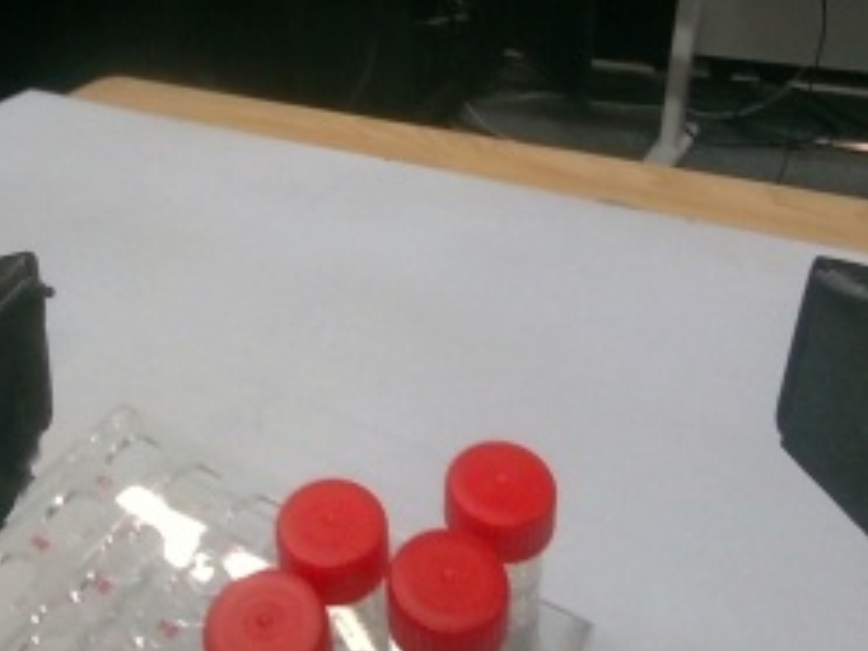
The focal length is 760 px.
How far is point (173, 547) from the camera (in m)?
0.205
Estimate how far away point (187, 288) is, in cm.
42.8
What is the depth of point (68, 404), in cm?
35.9
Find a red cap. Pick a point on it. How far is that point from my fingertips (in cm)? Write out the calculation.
Where the fingertips would meet: at (395, 285), depth ≈ 11.2 cm
Red cap: at (498, 481), depth ≈ 14.4 cm
Forward = object depth − fingertip depth = 14.4 − 11.2 = 3.2 cm
Right of the fingertips ≈ 2.2 cm
Down from the fingertips ≈ 3.9 cm
Straight-line distance = √(forward² + right² + down²) = √(3.2² + 2.2² + 3.9²) = 5.5 cm
